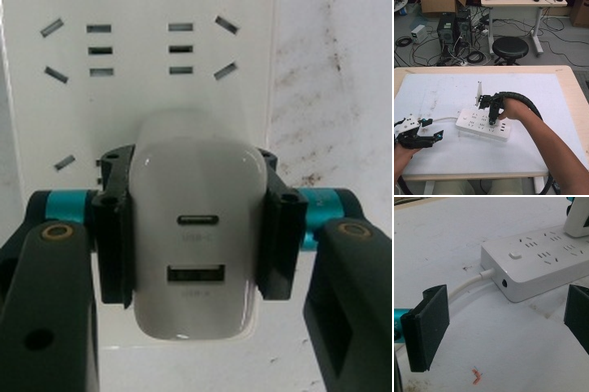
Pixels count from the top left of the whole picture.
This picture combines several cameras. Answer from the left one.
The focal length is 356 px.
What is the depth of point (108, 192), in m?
0.086
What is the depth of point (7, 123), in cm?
13.9
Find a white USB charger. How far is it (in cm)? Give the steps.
Location: (195, 244)
Edge pixels: (136, 238), (258, 238)
Size in pixels = 258 - 136 = 122 px
Actual size ≈ 3.1 cm
Depth = focal length × actual size / size in pixels = 356 × 3.1 / 122 = 9.0 cm
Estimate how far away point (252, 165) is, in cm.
8.6
